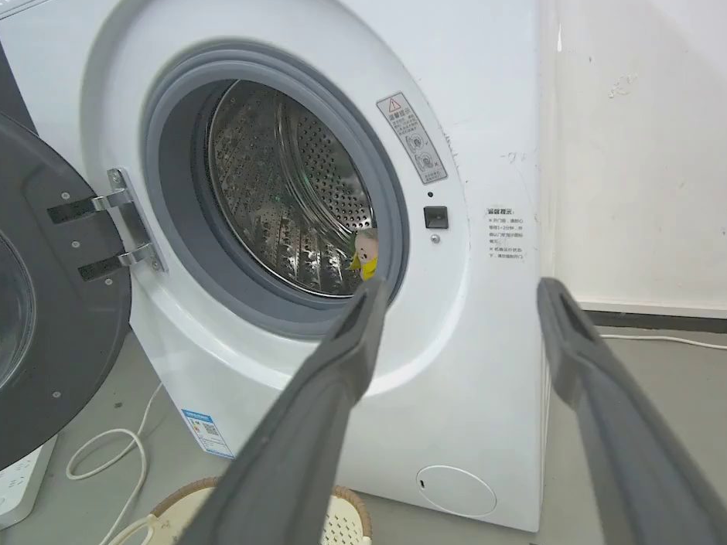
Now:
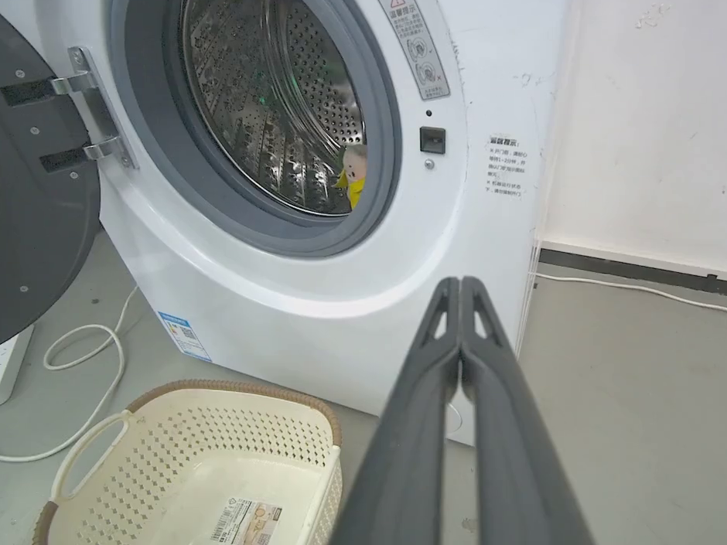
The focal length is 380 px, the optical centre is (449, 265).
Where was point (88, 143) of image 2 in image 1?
[122, 251]
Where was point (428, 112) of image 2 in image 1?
[430, 193]
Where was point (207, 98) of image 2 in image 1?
[229, 202]
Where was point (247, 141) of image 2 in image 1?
[265, 236]
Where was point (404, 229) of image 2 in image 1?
[417, 302]
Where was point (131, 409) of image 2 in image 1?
[156, 513]
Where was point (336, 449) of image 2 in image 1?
[366, 541]
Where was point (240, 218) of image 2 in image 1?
[262, 308]
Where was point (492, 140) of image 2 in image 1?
[489, 211]
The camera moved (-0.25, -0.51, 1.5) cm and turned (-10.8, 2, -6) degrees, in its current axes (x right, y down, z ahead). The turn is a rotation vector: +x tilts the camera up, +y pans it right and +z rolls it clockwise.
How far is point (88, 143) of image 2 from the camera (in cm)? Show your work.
Same point in image 1: (122, 251)
Lens distortion: too large to triangulate
Depth by eye ≈ 43.0 cm
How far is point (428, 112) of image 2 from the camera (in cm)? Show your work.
Same point in image 1: (430, 193)
Lens distortion: small
Without the rotation = (430, 193) rotated by (10.8, -2, 6) degrees = (427, 113)
Parallax in x = 427 − 428 = -1 px, too small to triangulate
Depth by eye ≈ 31.3 cm
